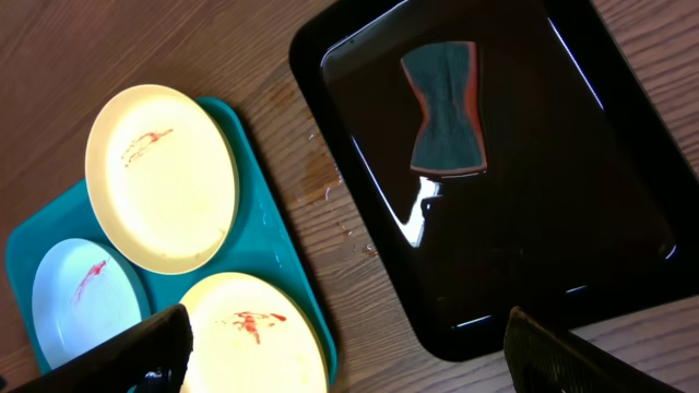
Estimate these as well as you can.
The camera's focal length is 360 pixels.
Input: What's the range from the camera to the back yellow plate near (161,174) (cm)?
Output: 36.5 cm
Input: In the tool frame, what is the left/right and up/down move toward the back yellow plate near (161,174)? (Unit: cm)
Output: left: 19.3 cm and down: 6.1 cm
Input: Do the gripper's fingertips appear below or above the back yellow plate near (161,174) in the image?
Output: below
